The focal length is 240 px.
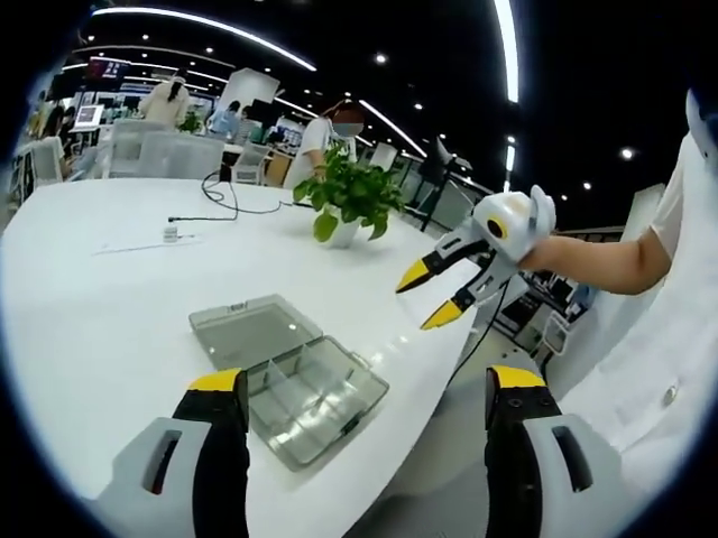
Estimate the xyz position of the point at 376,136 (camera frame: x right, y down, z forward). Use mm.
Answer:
(307, -3325, 5323)

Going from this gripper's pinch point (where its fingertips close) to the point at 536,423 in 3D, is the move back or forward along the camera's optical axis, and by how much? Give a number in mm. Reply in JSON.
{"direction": "back", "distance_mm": 63}

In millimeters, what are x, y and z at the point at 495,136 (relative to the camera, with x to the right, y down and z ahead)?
(2488, -2502, 3483)

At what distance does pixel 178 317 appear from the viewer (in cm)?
26.5

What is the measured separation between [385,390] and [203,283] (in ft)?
1.15

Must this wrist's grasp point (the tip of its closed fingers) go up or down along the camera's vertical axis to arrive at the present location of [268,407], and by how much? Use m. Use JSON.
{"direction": "down", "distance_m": 0.105}

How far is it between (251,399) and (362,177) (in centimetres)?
63.9

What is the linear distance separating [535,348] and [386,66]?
476.9cm

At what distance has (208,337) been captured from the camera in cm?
24.2

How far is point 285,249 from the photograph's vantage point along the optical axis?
2.023 ft

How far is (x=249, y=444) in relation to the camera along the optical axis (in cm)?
17.4

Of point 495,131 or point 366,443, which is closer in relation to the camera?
point 366,443

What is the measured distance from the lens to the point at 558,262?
0.25 m

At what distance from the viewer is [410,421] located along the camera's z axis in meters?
0.29

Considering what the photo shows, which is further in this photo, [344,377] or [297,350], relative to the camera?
[344,377]

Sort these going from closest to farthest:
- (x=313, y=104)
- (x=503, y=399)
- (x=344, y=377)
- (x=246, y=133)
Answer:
1. (x=503, y=399)
2. (x=344, y=377)
3. (x=246, y=133)
4. (x=313, y=104)

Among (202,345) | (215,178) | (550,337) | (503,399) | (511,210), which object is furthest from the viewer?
(550,337)

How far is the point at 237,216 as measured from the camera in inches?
26.33

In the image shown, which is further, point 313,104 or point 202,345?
point 313,104

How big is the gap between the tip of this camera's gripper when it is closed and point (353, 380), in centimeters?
21.4

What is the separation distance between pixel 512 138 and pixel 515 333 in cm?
335.0

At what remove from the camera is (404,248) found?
1156 millimetres

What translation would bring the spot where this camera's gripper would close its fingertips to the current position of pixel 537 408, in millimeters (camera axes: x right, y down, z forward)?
(63, -5, -56)

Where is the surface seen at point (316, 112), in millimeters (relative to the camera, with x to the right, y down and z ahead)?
(-1121, -3680, 4665)

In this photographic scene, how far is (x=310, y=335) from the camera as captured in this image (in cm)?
33.2

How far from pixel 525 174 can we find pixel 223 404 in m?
5.69

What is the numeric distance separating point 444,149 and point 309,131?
4.046ft
